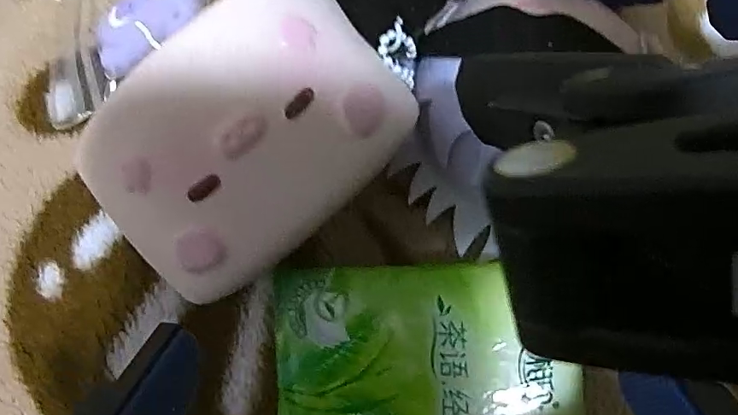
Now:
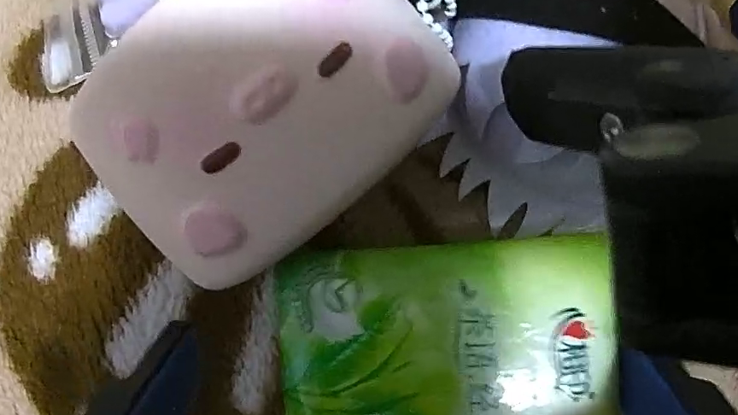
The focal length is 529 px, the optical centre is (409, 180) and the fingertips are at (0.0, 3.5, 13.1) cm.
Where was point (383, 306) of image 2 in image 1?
[368, 317]
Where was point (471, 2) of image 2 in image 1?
[432, 42]
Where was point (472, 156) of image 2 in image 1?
[439, 184]
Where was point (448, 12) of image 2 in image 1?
[409, 54]
